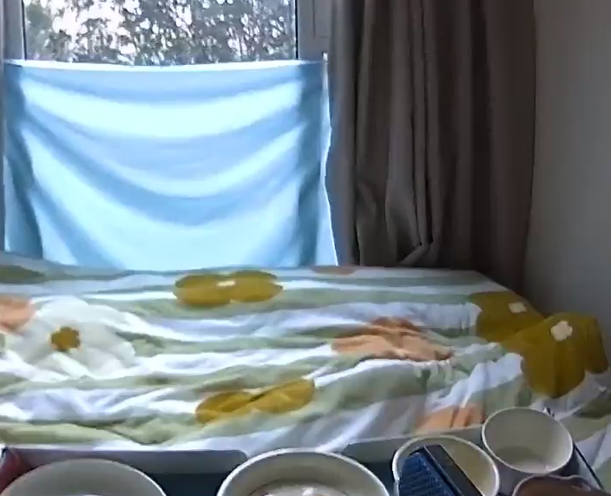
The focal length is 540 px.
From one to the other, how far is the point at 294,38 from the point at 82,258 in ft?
3.221

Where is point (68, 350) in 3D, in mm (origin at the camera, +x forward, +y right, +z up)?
(1028, -492, -215)

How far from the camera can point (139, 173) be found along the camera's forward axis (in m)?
1.585

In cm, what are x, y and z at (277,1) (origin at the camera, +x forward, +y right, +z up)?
(155.2, -5.3, 77.0)

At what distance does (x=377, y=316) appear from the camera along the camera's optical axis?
1.267 metres

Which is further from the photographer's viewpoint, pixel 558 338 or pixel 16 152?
pixel 16 152

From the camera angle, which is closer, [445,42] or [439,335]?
[439,335]

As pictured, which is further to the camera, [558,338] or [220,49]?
[220,49]

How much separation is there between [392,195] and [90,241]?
3.132ft

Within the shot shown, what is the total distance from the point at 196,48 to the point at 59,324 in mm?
939

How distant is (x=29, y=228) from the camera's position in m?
1.546

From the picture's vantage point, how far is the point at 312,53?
1.611m

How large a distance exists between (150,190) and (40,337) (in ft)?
2.251

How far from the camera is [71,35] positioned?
1.423 m

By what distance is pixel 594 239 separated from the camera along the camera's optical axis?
1.336 meters

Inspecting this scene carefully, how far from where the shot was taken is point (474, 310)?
4.383 ft

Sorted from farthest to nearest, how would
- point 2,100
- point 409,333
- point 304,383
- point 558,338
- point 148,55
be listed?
1. point 148,55
2. point 2,100
3. point 409,333
4. point 558,338
5. point 304,383

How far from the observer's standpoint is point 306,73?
63.90 inches

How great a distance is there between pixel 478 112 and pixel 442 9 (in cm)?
32.7

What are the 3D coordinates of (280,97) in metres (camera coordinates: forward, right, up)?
(1.630, -0.064, 0.469)

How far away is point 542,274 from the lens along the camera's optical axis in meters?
1.573

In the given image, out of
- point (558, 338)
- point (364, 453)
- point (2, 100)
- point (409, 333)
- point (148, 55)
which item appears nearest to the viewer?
point (364, 453)

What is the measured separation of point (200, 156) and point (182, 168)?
68mm
